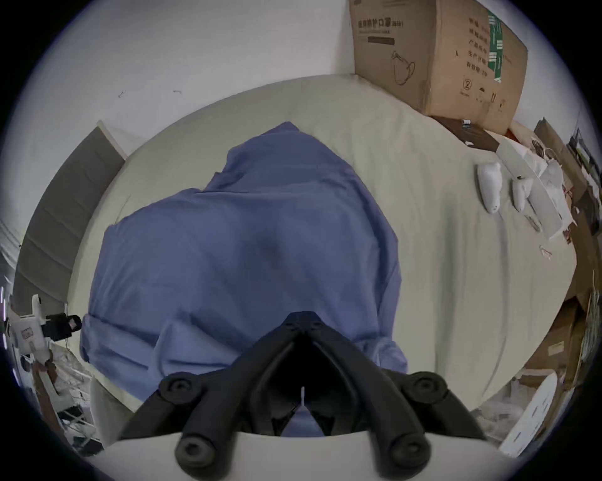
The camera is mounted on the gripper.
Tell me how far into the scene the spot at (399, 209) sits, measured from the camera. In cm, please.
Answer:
20.3 cm.
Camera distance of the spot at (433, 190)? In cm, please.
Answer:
21.0 cm.
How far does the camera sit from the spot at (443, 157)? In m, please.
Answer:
0.243 m.
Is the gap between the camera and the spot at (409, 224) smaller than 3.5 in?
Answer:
No.
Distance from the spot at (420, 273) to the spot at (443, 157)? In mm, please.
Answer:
254 mm.
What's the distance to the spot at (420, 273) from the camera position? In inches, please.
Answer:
6.4 in.
